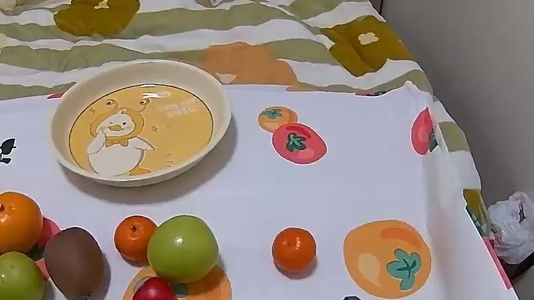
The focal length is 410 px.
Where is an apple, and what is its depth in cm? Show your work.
Position in the image: (180, 250)
Edge pixels: (154, 270), (210, 231)
Apparent size = sqrt((210 - 154)**2 + (270 - 231)**2) = 68 px
Physical size ~ 5.4 cm
Distance = focal length * physical size / apparent size = 410 * 5.4 / 68 = 32.6 cm
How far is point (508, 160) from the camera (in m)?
0.773
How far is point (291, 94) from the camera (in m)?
0.496
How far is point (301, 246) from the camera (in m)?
0.324
